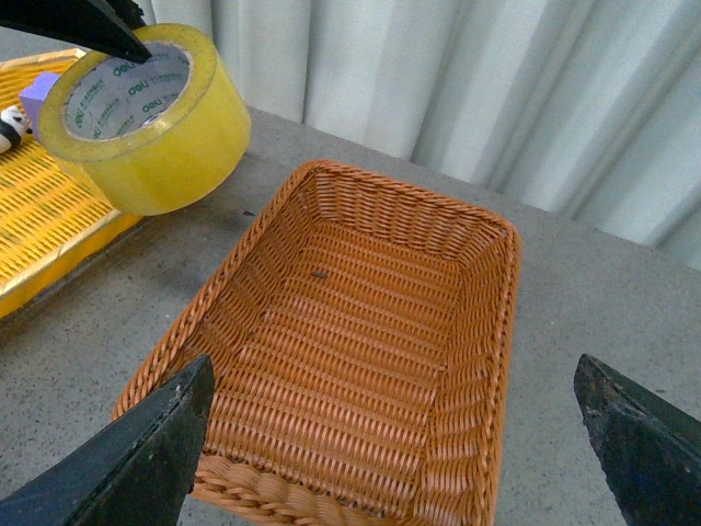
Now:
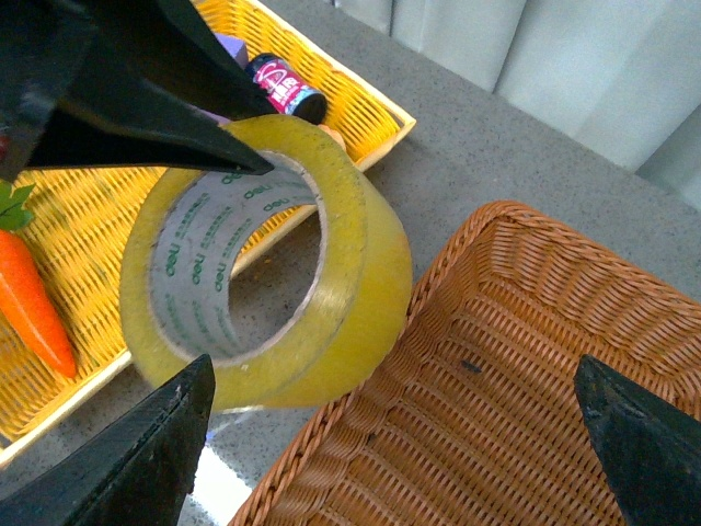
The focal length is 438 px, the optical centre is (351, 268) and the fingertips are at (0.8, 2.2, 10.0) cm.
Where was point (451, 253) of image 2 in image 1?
[285, 190]
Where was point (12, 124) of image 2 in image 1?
out of view
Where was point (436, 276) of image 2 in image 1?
[277, 204]
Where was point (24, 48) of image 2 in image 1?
out of view
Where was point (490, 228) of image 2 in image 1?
[311, 178]
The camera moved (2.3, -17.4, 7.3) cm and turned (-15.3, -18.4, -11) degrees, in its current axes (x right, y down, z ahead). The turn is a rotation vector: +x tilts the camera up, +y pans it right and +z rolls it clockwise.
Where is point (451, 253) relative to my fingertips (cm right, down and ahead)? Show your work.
In image 1: (285, 190)
Lens distortion: small
Corrected for the turn = (285, 190) rotated by (15.3, 18.4, 11) degrees = (458, 60)
Shift in y = 60 - 253 = -193 px
Pixels from centre = 60 - 268 = -208 px
Depth = (focal length * move down - pixels from centre * move ahead) / shift = (438 * (-17.4) - (-208) * 7.3) / (-193) = (-7621.2 - (-1518.4)) / (-193) = -6102.8 / (-193) = 31.6 cm
Right of the camera = (x - centre x) * depth / focal length = (451 - 351) * 31.6 / 438 = 7.2 cm
Down from the camera = (y - centre y) * depth / focal length = (253 - 268) * 31.6 / 438 = -1.1 cm
Offset = (right, down, depth) - fingertips = (7.2, -1.1, 31.6) - (0.8, 2.2, 10.0) = (6.4, -3.3, 21.6) cm
Would closing now pinch that exact spot? no
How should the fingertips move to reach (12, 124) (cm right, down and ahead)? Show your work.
In image 1: out of view, so can't triangulate
Depth by eye: about 9.9 cm
Right of the camera = (x - centre x) * depth / focal length = (12 - 351) * 9.9 / 438 = -7.7 cm
Down from the camera = (y - centre y) * depth / focal length = (124 - 268) * 9.9 / 438 = -3.3 cm
Offset = (right, down, depth) - fingertips = (-7.7, -3.3, 9.9) - (0.8, 2.2, 10.0) = (-8.5, -5.5, -0.1) cm
Would closing now pinch that exact spot? no
